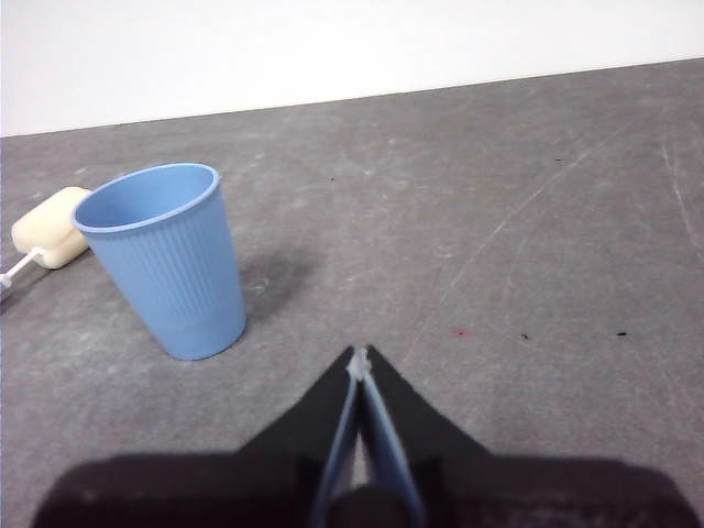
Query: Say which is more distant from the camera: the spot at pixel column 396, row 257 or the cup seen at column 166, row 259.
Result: The more distant is the spot at pixel column 396, row 257.
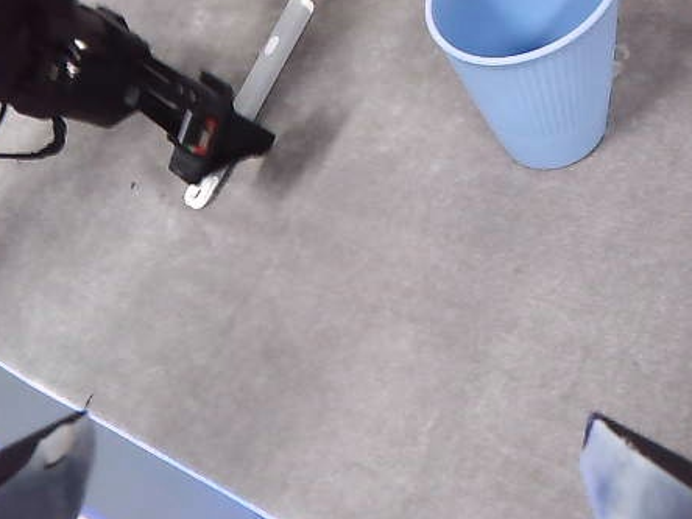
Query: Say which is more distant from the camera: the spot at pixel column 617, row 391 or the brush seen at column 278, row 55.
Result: The more distant is the brush seen at column 278, row 55.
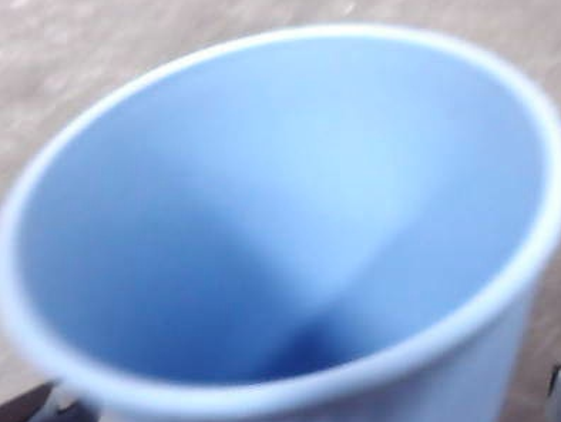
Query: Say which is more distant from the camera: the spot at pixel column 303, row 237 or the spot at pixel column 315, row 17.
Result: The more distant is the spot at pixel column 315, row 17.
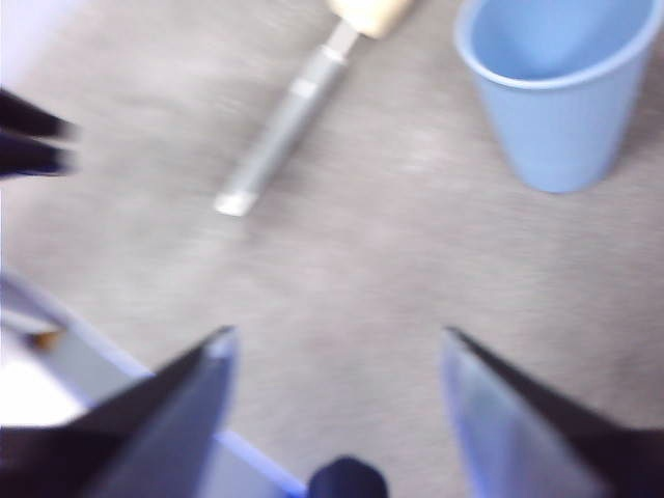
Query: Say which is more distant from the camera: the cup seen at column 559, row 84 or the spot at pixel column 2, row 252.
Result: The more distant is the spot at pixel column 2, row 252.
